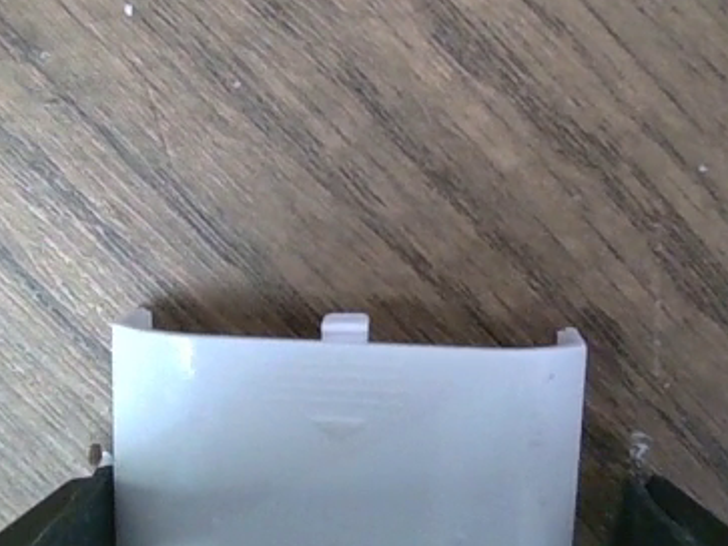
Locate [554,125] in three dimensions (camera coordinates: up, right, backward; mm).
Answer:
(17, 22, -90)

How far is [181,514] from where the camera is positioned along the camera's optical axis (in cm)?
9.0

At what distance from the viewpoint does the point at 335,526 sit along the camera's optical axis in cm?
8.9

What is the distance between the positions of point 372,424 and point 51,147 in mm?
51

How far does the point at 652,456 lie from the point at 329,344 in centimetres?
4.3

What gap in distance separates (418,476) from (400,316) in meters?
0.019

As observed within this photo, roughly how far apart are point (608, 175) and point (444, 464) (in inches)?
1.51

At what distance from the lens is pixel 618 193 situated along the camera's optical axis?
0.091 m

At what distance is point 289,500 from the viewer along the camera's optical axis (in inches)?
3.48

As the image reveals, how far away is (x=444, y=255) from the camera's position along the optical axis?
0.308 ft

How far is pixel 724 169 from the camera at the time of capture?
0.090m

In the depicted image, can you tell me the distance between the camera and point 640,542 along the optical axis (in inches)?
2.89

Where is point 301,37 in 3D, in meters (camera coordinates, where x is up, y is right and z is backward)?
(0.028, -0.007, -0.091)

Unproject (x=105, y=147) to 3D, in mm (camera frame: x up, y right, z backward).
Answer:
(15, -31, -95)

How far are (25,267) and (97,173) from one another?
15 mm

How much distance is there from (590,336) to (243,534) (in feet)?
0.153

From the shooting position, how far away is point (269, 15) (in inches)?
3.58

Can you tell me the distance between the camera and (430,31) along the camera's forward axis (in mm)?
90
